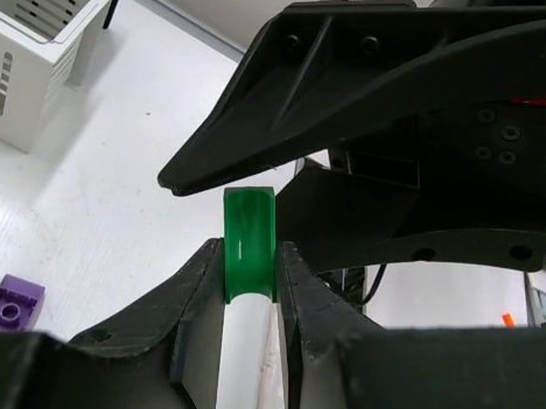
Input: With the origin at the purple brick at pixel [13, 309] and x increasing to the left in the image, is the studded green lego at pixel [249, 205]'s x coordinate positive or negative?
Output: negative
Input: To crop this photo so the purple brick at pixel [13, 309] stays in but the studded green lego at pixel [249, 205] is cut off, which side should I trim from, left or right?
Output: right
